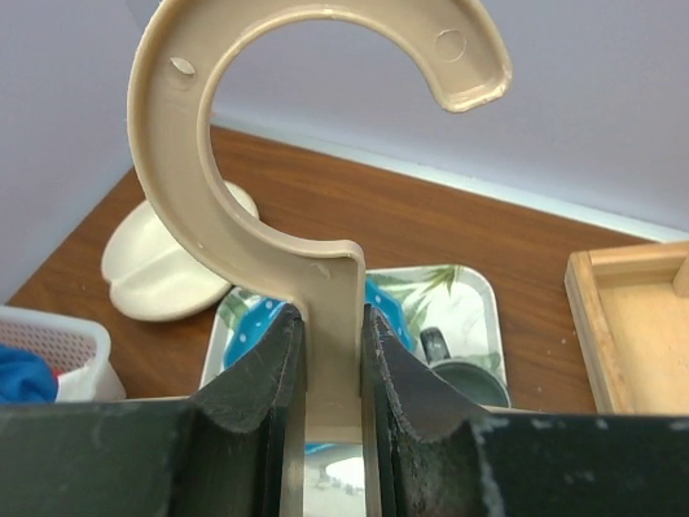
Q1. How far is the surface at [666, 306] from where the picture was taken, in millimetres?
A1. 485 mm

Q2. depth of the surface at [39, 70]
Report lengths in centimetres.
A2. 67.4 cm

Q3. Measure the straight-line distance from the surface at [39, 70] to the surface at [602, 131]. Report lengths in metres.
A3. 0.703 m

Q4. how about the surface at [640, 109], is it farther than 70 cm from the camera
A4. nope

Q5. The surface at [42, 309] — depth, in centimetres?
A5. 67.3 cm

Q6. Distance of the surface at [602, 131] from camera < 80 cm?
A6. yep

